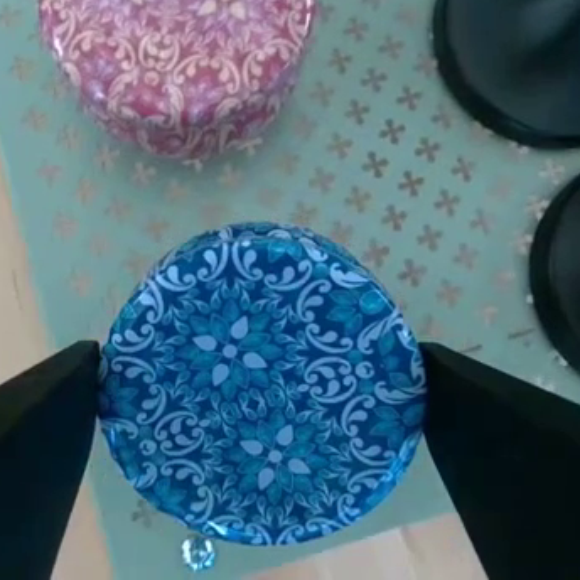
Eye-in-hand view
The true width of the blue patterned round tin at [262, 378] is fifty-eight millimetres.
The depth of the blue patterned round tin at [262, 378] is ninety-seven millimetres.
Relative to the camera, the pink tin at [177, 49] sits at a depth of one hundred fifteen millimetres.
